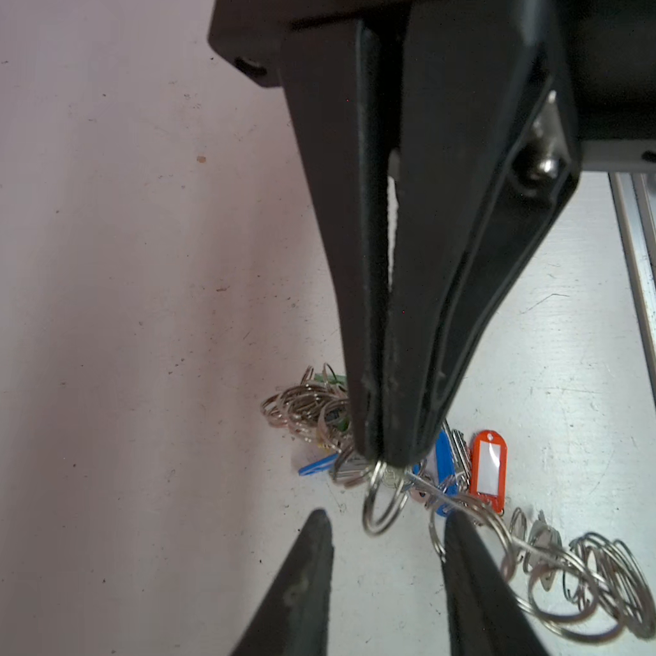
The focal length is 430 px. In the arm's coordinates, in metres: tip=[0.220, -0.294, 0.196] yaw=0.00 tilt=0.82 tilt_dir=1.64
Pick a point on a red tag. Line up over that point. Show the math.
Red tag: pixel (488, 454)
Where the gripper would land: (406, 492)
Error right in the picture ≈ 0.052 m
Error up in the picture ≈ 0.021 m
Picture right, in the arm's axes = (cos(yaw), sin(yaw)) = (cos(0.00), sin(0.00)) = (1.000, 0.000)
Picture up, in the arm's axes = (-sin(yaw), cos(yaw)) = (0.000, 1.000)
Move = error right · picture right + error up · picture up = 0.052 · (1.000, 0.000) + 0.021 · (0.000, 1.000) = (0.052, 0.021) m
Target = tip + move = (0.220, -0.294) + (0.052, 0.021) = (0.272, -0.273) m
Length of the move = √(0.052² + 0.021²) = 0.056 m
Lined up already (within 0.02 m)? 0.056 ≥ 0.02, so no
